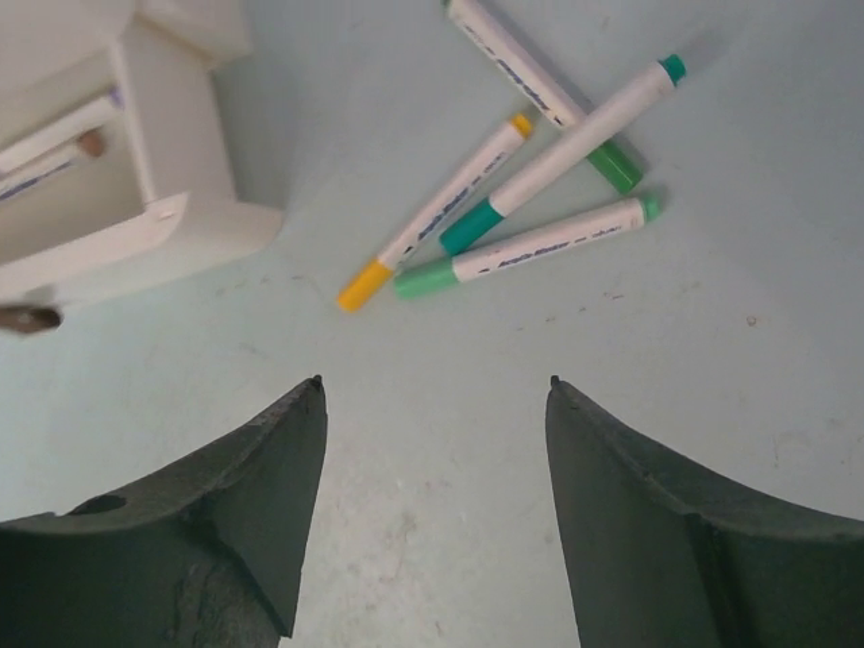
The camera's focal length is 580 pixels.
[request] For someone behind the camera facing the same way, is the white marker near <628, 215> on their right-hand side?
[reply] Yes.
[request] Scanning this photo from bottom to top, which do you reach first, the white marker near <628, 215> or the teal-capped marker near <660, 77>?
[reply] The white marker.
